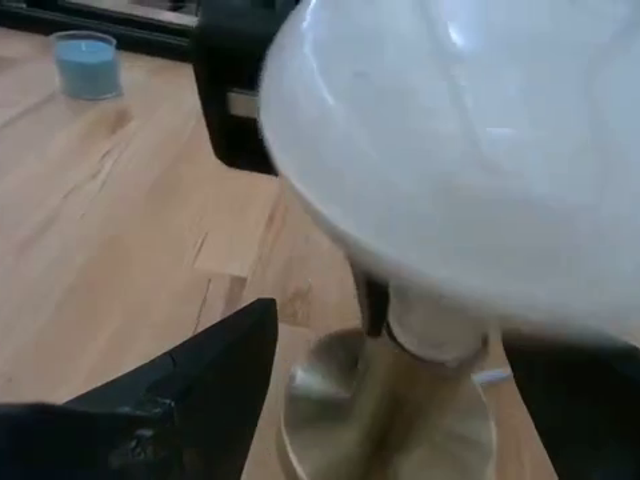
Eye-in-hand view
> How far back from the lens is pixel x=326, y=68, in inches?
3.1in
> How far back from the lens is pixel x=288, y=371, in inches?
8.6in
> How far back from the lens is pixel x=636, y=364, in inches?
2.5in
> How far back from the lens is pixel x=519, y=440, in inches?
8.0in
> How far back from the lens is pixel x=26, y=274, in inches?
9.7in
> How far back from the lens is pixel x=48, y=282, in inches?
9.6in
